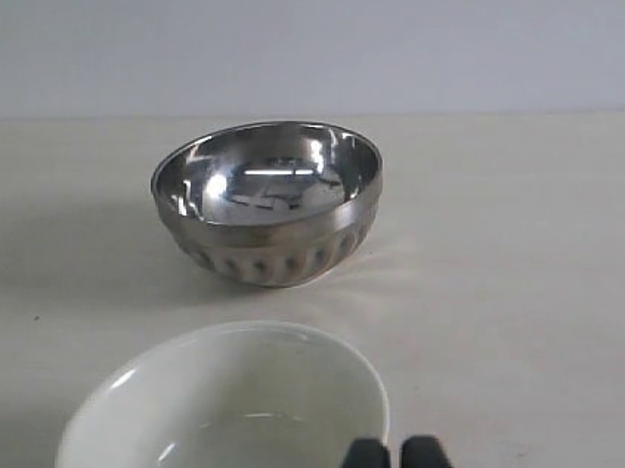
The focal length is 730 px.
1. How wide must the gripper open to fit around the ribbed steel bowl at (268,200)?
12 centimetres
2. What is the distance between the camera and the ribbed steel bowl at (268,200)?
47 centimetres
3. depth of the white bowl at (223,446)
34 centimetres
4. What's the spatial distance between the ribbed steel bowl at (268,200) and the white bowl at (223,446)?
18 centimetres
